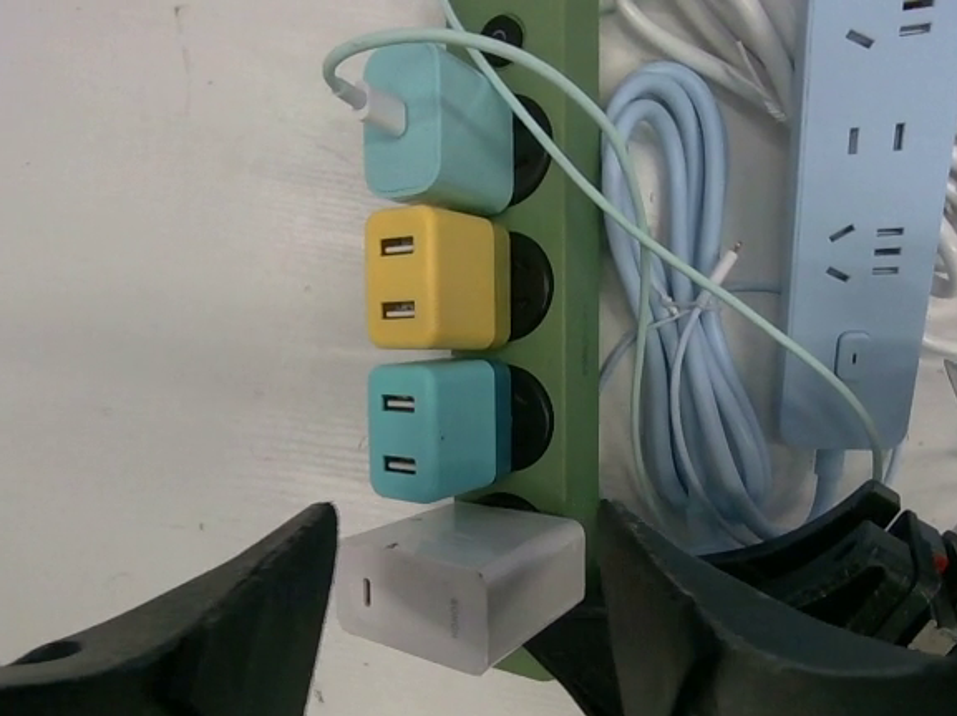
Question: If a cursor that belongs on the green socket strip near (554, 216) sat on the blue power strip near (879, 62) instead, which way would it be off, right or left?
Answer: right

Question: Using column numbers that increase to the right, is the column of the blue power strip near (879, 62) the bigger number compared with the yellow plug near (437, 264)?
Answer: yes

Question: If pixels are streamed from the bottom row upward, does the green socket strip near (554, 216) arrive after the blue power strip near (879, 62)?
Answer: no

